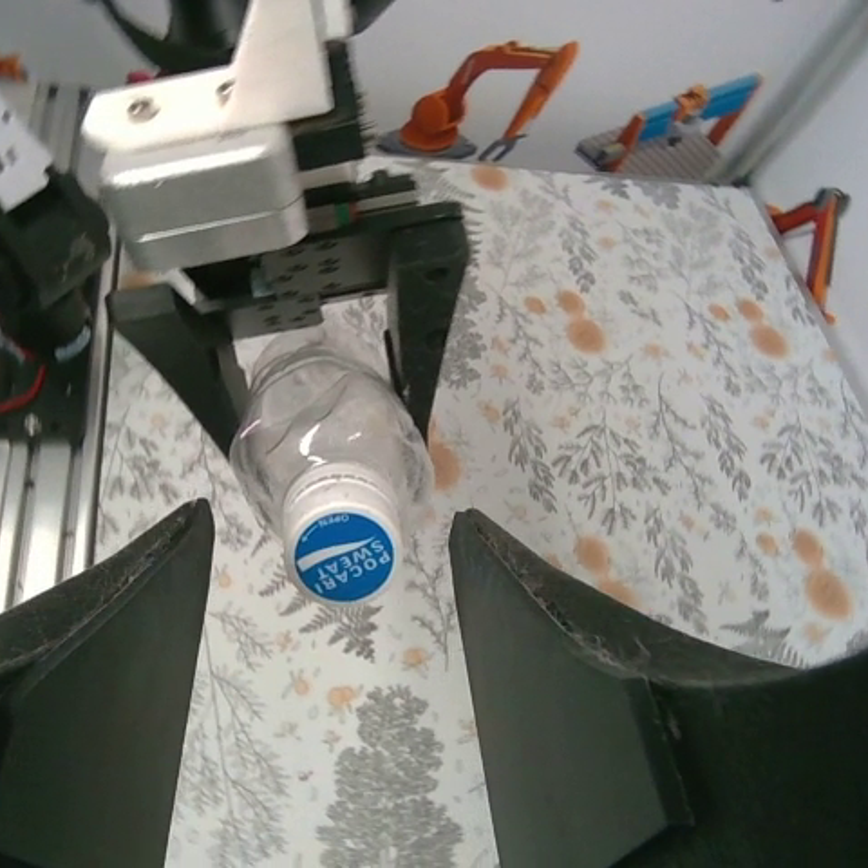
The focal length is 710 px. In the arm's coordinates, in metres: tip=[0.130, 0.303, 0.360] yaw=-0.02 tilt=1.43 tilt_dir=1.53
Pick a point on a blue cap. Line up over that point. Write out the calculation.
Blue cap: at (348, 554)
Spot straight below the gripper: (311, 566)
Offset right in the image ~ 0.009 m
Offset up in the image ~ 0.003 m
Image right, in the arm's axes = (cos(yaw), sin(yaw)) = (cos(-0.02), sin(-0.02)) = (1.000, -0.020)
Image up, in the arm's axes = (-sin(yaw), cos(yaw)) = (0.020, 1.000)
Move = offset right * image right + offset up * image up = 0.009 * (1.000, -0.020) + 0.003 * (0.020, 1.000) = (0.009, 0.003) m
Target = tip + move = (0.130, 0.303) + (0.009, 0.003) = (0.139, 0.306) m
Length of the move = sqrt(0.009**2 + 0.003**2) = 0.009 m
Lined up to begin with (within 0.02 m)? 0.009 < 0.02, so yes
